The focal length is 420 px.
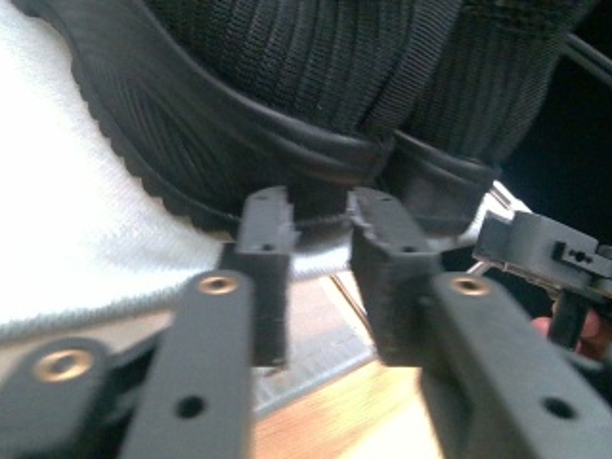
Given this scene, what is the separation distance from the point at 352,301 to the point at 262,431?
194 mm

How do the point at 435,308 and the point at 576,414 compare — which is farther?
the point at 435,308

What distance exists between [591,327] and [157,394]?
0.846ft

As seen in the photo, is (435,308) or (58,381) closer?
(58,381)

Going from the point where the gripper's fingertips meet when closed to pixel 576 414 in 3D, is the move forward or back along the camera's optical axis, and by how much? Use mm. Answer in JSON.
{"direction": "back", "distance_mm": 59}

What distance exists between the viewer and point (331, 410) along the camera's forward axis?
34.4 centimetres

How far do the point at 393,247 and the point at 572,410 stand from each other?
0.04m

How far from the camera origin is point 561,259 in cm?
19.1

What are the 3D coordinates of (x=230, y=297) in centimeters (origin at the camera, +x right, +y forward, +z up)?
(-1.4, 7.4, -1.2)

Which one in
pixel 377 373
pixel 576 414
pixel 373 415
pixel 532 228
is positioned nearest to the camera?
pixel 576 414

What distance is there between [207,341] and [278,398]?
280 millimetres

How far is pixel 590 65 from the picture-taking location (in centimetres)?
106.8

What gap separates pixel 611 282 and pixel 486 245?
0.06 meters

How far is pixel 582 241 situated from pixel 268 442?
0.23 meters

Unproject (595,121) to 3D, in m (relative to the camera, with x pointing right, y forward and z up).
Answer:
(0.751, 1.094, 0.281)

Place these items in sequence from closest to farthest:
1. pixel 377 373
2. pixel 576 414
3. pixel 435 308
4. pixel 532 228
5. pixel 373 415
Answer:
pixel 576 414 < pixel 435 308 < pixel 532 228 < pixel 373 415 < pixel 377 373

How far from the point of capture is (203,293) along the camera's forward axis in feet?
0.25

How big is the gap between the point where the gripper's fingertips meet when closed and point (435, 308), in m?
0.04

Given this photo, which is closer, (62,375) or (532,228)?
(62,375)

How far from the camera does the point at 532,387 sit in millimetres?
57

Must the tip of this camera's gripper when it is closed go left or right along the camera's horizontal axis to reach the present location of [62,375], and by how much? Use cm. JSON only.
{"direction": "left", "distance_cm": 4.0}

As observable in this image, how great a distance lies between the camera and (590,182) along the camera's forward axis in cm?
112.2

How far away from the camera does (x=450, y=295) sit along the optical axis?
0.08m

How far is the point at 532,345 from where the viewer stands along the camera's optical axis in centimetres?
6.5

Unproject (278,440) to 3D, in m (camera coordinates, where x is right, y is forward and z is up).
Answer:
(-0.020, 0.298, -0.153)

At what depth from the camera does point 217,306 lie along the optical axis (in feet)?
0.23

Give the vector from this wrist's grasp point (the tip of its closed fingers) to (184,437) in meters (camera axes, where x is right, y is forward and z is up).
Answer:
(-0.020, -0.065, -0.022)
